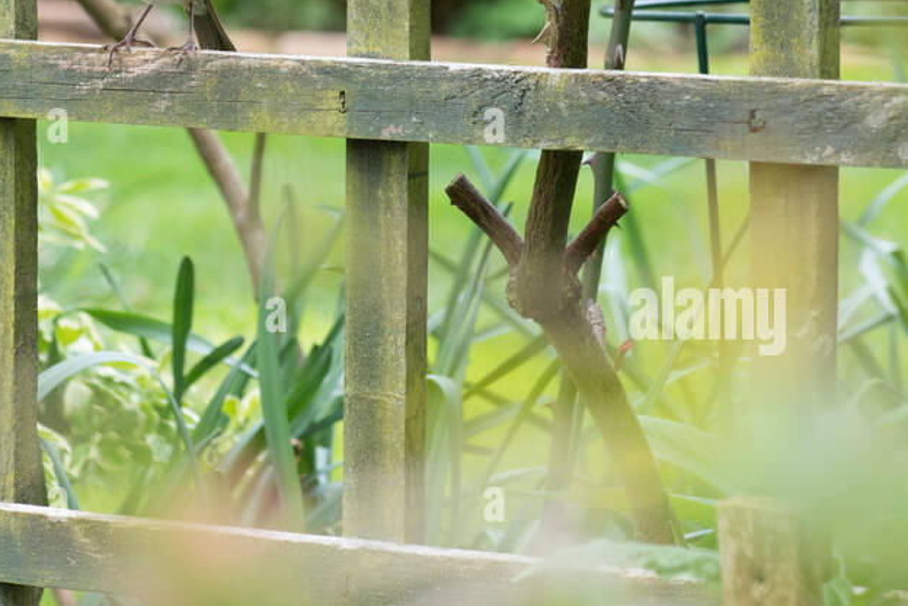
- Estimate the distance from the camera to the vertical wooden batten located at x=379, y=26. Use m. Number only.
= 1.40
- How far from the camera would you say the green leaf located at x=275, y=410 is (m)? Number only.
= 1.59
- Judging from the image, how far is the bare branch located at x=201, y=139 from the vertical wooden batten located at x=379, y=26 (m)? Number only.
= 0.41
